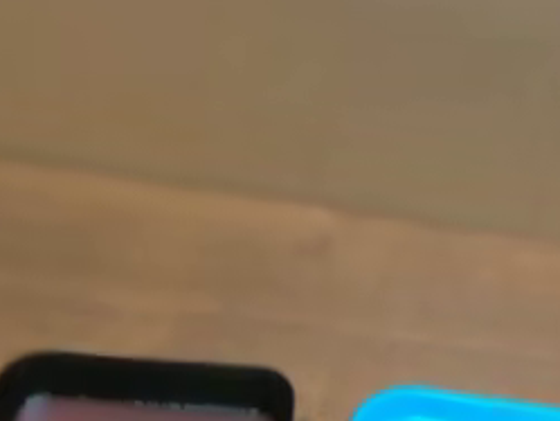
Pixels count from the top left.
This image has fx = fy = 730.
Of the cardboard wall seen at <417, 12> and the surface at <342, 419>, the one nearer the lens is the surface at <342, 419>.
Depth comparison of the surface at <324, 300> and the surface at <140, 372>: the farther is the surface at <324, 300>.
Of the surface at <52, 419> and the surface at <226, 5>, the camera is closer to the surface at <52, 419>.
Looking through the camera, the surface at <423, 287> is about 24.7 inches away.
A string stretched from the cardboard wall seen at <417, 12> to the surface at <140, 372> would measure 14.3 inches.
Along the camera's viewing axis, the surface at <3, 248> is 25.4 inches out.
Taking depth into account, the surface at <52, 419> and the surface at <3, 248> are 7.9 inches apart.
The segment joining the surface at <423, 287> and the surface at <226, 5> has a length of 11.8 inches.
